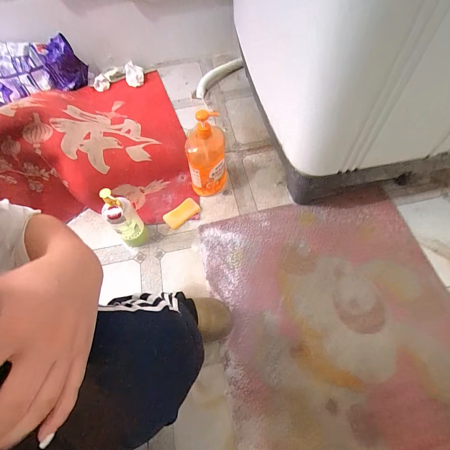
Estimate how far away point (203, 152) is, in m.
0.712
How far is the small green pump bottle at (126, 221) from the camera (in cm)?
69.9
